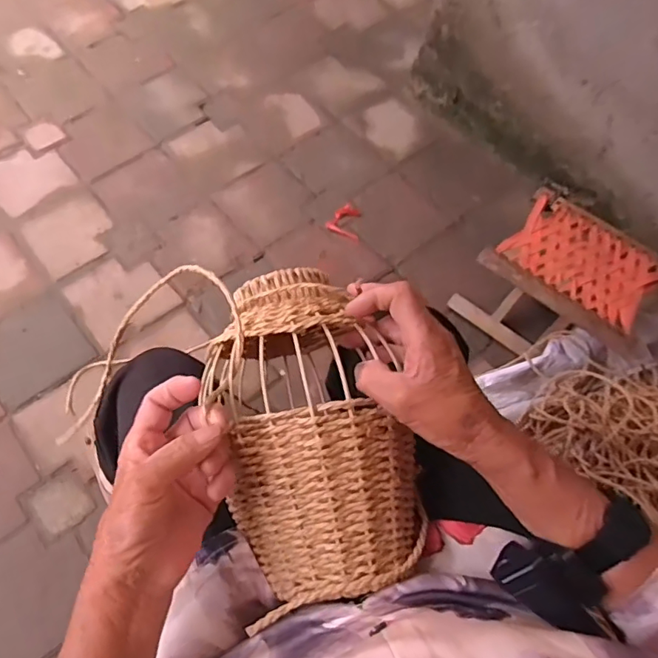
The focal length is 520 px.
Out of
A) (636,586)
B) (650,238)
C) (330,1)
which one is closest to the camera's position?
(636,586)

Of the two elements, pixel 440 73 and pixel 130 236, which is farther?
pixel 440 73

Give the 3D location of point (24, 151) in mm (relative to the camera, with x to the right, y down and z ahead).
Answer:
(-743, -426, 1219)

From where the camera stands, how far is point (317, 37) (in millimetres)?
1565

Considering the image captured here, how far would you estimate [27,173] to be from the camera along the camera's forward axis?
1.19 metres

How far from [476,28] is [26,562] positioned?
140.4 cm

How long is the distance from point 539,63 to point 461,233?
36.0cm

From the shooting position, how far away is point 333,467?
0.35 meters

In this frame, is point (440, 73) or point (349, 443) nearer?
point (349, 443)

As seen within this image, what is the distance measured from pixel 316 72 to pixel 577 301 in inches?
36.88

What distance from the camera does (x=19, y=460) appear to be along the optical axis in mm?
826

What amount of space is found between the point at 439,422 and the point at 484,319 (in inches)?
32.23

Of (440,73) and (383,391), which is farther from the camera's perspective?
(440,73)

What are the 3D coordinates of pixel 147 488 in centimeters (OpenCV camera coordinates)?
(-10.8, 9.5, 28.8)

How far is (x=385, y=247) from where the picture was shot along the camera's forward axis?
4.094ft

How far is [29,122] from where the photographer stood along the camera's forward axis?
4.145 ft

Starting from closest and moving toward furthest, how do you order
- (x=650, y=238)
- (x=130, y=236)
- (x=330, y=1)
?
(x=130, y=236) → (x=650, y=238) → (x=330, y=1)

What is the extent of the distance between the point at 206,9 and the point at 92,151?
59.7 centimetres

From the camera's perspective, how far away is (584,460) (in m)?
0.95

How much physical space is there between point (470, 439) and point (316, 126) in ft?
3.85

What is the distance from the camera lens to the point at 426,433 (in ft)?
1.17

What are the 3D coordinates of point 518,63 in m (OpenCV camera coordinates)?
(0.391, -0.556, 1.256)

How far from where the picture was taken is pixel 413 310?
0.37 meters
